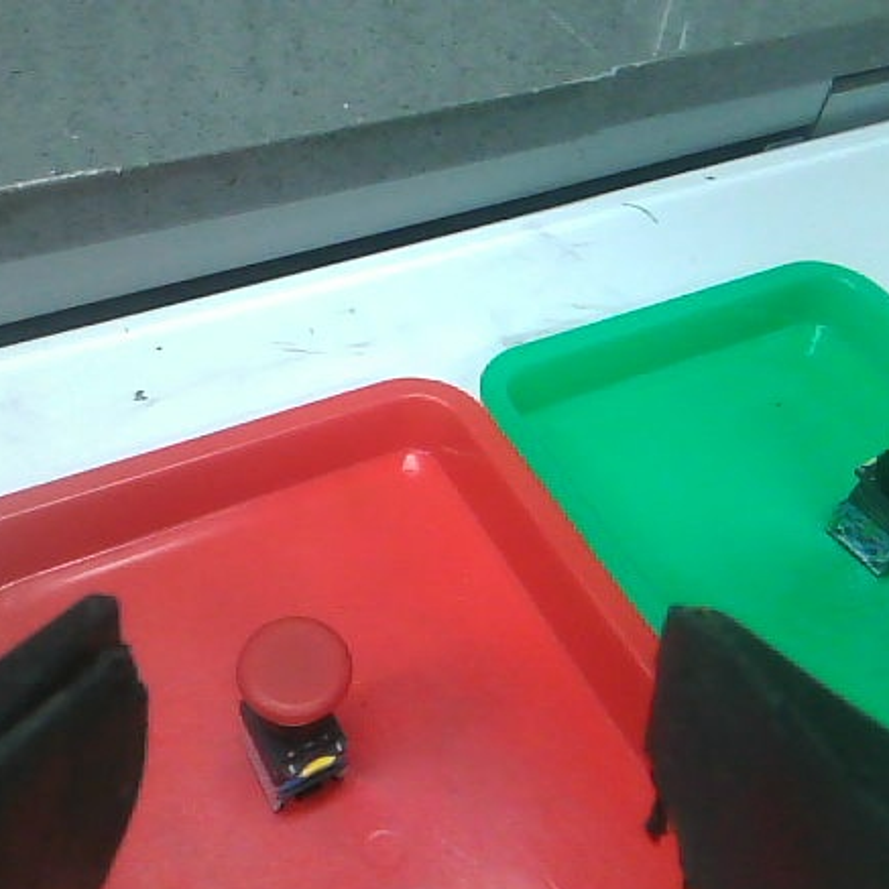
The green tray seen at (700, 426) stays put; if you carried the red button there, would you move it right or left across the image?
Right
Would getting the red button to the green tray seen at (700, 426) involve moving it closer to the camera or farther from the camera?
Farther
quick one: does the green tray seen at (700, 426) move right or left to get to the red tray seen at (479, 843)?
Left
Moving the red tray seen at (479, 843) toward the red button: up or down, as seen in the picture?
Up
